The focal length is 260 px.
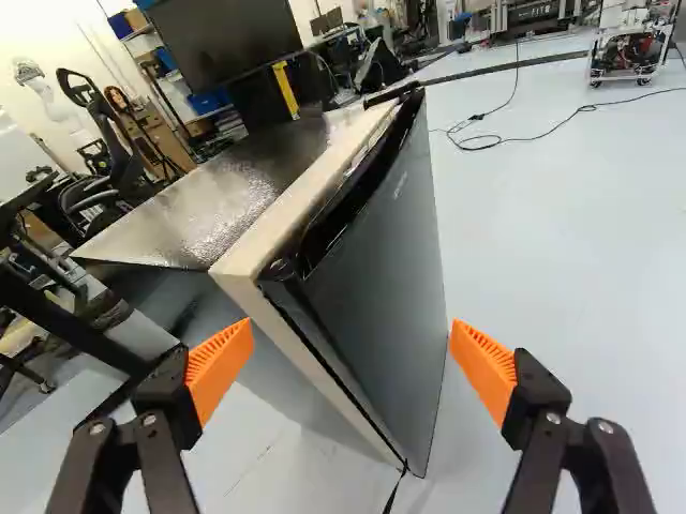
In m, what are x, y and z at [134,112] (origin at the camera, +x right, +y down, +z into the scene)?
(-3.075, -2.183, 3.497)

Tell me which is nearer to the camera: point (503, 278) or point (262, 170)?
point (262, 170)

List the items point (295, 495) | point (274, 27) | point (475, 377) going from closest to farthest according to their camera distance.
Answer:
point (475, 377)
point (295, 495)
point (274, 27)

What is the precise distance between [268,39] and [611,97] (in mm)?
3303

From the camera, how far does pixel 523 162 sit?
1729mm

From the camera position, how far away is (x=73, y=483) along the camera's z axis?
77mm

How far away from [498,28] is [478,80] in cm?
288.3

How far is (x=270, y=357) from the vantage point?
0.317 m

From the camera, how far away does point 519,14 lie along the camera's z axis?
15.868 feet

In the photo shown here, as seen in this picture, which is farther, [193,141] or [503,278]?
[193,141]

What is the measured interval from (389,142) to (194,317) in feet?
1.105

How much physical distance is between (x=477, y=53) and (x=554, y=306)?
21.640 feet

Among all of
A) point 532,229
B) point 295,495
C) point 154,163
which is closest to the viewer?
point 295,495

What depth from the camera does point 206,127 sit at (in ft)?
13.853

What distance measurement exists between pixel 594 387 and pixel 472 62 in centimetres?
594.1

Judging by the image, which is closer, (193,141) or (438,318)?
(438,318)

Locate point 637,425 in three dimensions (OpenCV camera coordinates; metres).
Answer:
(0.735, 0.409, 0.627)

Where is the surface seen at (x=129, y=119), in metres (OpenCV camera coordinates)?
(-3.083, -2.049, 3.422)

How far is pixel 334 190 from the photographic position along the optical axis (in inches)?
10.24

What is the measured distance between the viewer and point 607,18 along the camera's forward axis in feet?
6.736

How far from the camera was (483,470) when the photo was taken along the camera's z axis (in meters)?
0.632

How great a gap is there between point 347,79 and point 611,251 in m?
6.857

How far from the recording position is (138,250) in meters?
0.280
